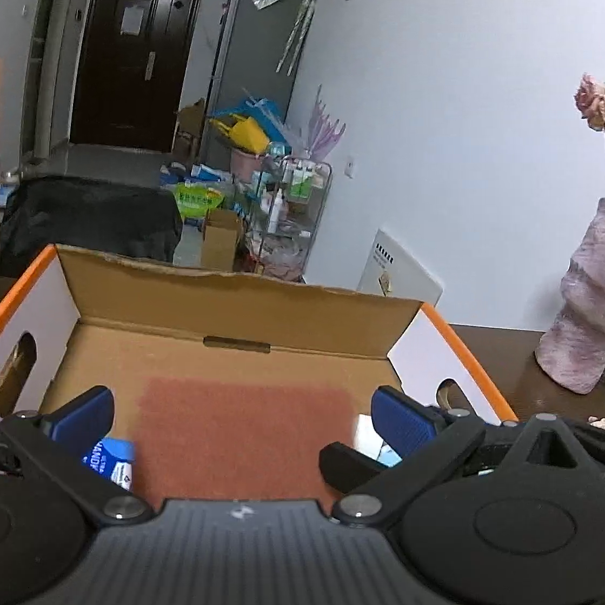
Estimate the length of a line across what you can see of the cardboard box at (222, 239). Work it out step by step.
True size ≈ 17.3 cm
Edges: (203, 237), (238, 242)
Size in pixels = √((238 - 203)² + (242 - 237)²) = 35 px
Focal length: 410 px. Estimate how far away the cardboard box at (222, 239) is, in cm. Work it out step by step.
Depth = focal length × true size / size in pixels = 410 × 17.3 / 35 = 202.7 cm
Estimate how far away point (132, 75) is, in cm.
378.0
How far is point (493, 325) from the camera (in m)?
0.797
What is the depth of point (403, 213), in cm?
122.4
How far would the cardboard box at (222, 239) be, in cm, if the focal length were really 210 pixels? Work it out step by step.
Depth = focal length × true size / size in pixels = 210 × 17.3 / 35 = 103.8 cm
